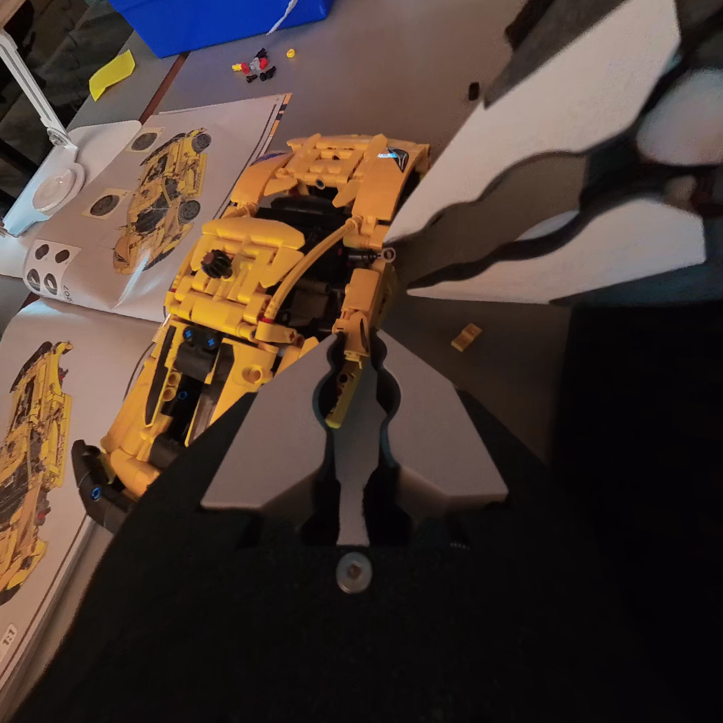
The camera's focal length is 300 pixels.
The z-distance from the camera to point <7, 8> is 24.6 cm.
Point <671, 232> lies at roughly 8.6 cm from the camera.
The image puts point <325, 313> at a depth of 17.2 cm.
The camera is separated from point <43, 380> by 25.2 cm.
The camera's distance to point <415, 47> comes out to 26.9 cm.
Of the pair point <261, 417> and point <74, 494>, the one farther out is point <74, 494>.
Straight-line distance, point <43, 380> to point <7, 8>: 30.3 cm.
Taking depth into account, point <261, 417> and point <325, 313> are 9.7 cm apart.
